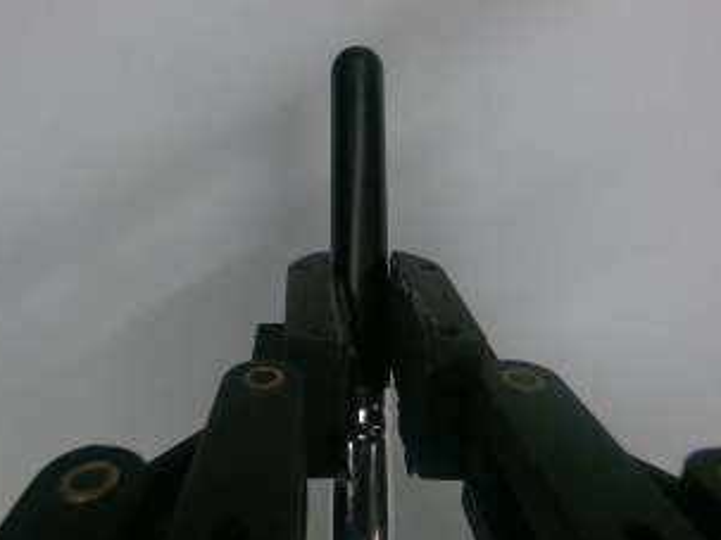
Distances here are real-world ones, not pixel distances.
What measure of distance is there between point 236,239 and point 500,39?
100mm

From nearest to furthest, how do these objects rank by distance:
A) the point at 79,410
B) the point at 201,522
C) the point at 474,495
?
the point at 201,522
the point at 474,495
the point at 79,410

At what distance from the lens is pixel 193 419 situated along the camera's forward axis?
0.471 feet

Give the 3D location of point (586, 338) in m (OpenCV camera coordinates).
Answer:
(0.061, 0.019, 0.145)

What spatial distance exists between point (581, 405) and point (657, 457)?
0.091 m

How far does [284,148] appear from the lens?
0.507 ft

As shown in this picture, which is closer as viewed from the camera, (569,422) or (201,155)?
(569,422)

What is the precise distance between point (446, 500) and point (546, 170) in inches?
3.74

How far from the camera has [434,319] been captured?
82 millimetres

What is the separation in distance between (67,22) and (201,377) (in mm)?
127

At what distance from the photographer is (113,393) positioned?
14.5cm

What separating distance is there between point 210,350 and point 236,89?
0.081m

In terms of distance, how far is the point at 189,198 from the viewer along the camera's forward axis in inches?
6.02

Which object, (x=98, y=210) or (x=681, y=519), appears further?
(x=98, y=210)

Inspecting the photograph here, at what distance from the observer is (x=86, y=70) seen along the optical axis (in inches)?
6.30

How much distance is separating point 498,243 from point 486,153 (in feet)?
0.088

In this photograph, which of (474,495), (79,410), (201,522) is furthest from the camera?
(79,410)

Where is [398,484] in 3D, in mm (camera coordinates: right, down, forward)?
(10, 56, 137)

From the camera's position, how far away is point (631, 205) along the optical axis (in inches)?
5.90

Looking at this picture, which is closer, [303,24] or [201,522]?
[201,522]

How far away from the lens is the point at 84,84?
0.523 feet

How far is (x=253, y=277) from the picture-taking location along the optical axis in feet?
0.489

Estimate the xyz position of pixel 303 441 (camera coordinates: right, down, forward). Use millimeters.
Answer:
(-7, 20, 61)
